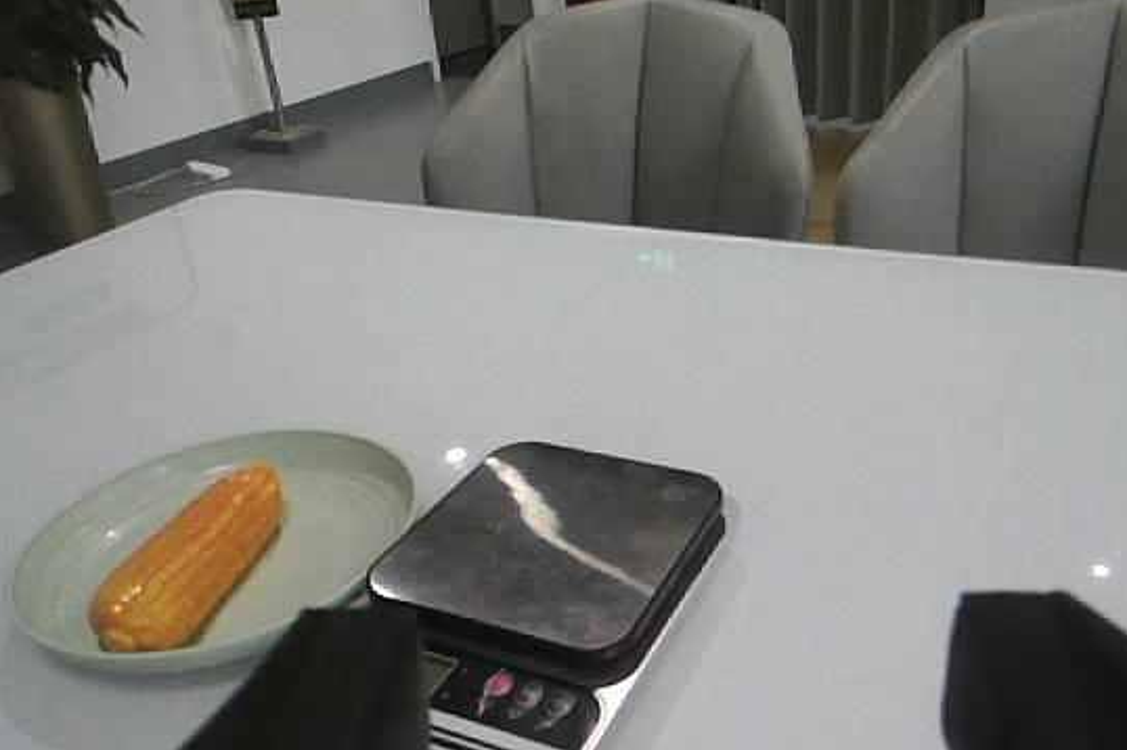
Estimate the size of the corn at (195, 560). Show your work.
Actual size ≈ 12.6 cm
Edges: (107, 649), (279, 477)
Apparent size = √((279 - 107)² + (649 - 477)²) = 243 px
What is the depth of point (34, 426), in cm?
71.5
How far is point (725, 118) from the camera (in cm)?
120.3
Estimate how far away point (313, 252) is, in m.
1.006
